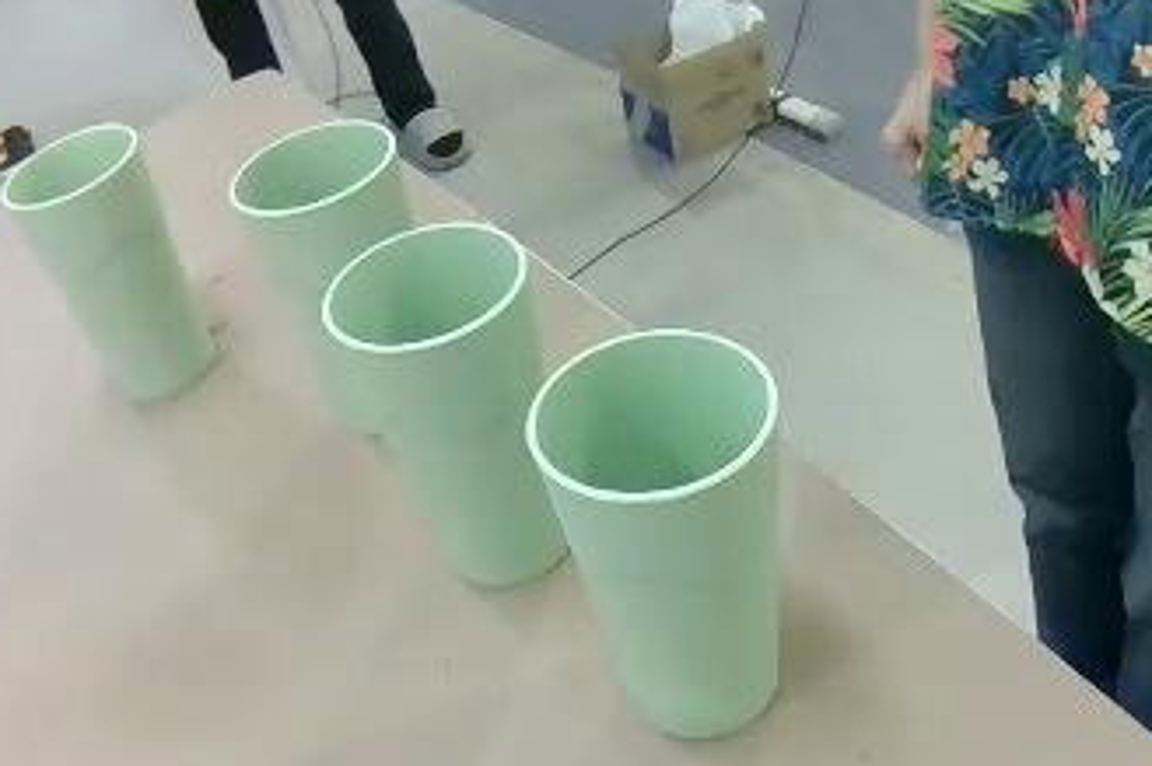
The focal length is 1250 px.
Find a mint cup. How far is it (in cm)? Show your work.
Pixel: (653, 431)
Edge pixels: (568, 533), (775, 533)
Size in the image = 775 - 568 = 207 px
True size ≈ 7.3 cm
Distance from the camera = focal length * true size / size in the image = 1250 * 7.3 / 207 = 44.1 cm
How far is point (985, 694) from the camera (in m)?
0.51
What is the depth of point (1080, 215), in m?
0.70
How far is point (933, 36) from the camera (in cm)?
75.0
